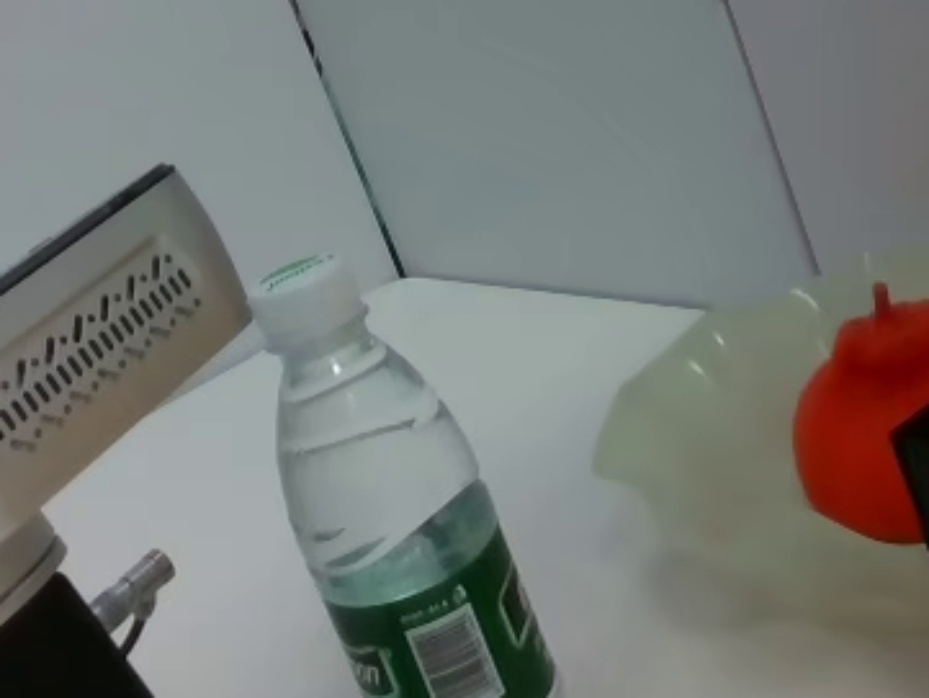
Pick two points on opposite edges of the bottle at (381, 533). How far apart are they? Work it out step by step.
True size: about 5.9 cm
Edges: (304, 563), (487, 493)
Size in pixels = sqrt((487 - 304)^2 + (563 - 493)^2) = 196 px
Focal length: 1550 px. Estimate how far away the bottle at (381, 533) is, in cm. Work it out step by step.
Depth = focal length * true size / size in pixels = 1550 * 5.9 / 196 = 46.7 cm
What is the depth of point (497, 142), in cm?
91.3
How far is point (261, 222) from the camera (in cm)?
103.9
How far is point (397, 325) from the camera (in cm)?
98.2
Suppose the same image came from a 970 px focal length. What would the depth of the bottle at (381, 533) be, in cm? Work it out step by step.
Depth = focal length * true size / size in pixels = 970 * 5.9 / 196 = 29.2 cm
